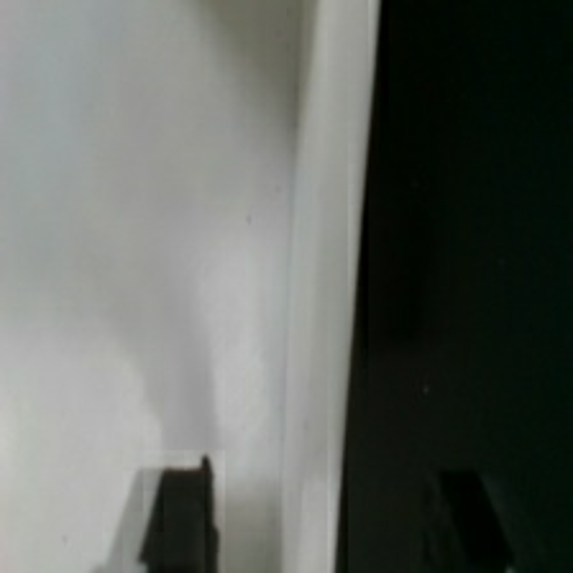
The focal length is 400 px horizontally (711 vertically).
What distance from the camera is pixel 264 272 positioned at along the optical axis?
3.43 inches

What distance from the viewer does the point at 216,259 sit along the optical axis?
85mm

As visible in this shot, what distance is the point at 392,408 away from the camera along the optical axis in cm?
8.8

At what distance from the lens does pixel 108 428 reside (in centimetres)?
8.9

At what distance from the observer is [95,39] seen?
0.074m

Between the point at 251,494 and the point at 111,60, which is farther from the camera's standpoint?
the point at 251,494

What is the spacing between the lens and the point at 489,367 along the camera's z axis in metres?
0.090

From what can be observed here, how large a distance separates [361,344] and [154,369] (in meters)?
0.045

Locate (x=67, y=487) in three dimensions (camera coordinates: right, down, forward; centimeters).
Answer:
(-5.0, 2.6, 9.1)

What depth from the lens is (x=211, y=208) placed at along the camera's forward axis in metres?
0.083

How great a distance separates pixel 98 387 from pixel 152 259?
0.067 feet

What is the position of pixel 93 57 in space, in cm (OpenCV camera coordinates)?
(-3.6, -2.3, 7.5)

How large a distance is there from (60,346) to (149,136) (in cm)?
3.2

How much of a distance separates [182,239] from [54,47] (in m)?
0.030

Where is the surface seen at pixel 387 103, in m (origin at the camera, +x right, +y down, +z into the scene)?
(0.018, -0.019, 0.075)

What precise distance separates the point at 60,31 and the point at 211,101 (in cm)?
2.7

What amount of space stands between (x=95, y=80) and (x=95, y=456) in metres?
0.046

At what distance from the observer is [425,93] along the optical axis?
0.076 m

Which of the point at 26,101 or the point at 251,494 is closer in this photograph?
the point at 26,101

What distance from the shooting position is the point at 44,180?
0.255 ft
